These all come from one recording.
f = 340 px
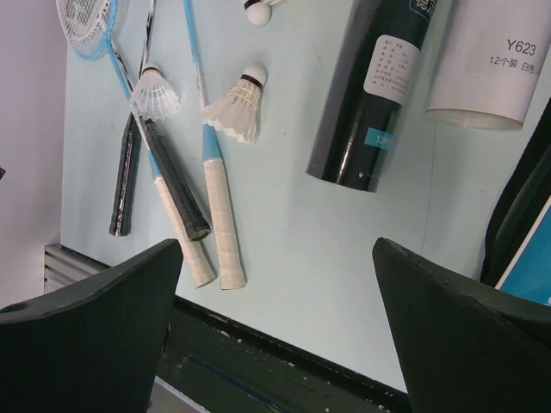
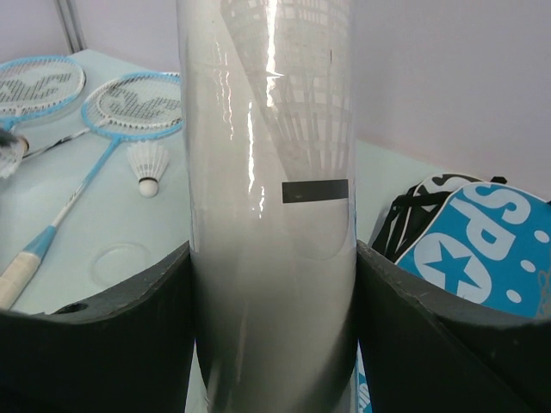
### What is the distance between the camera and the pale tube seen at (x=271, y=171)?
9.8 centimeters.

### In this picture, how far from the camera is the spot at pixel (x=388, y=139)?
66.4 centimeters.

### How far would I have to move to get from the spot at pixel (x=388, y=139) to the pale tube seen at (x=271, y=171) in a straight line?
62.0 centimeters.

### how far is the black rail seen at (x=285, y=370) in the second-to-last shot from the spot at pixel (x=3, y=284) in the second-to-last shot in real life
63.0 centimeters.

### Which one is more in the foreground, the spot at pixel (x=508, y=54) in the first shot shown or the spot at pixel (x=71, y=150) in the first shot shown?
The spot at pixel (x=508, y=54) in the first shot shown.

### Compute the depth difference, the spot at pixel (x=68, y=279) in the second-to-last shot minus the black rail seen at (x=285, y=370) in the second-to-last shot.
27.3 centimeters.

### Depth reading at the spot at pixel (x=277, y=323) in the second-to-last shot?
39.3 centimeters.

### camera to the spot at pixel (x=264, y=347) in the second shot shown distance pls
10.3 centimeters.

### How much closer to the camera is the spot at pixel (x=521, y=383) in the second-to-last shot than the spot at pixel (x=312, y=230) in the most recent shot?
4.0 centimeters.

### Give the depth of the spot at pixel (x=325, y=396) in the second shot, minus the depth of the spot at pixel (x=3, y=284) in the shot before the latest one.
-56.1 centimeters.

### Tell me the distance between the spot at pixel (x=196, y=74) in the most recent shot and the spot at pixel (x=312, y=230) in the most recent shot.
5.9 centimeters.

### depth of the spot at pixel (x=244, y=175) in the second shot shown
9.8 centimeters.

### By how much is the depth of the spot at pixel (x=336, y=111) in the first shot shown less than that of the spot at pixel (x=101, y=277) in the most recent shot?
12.2 centimeters.

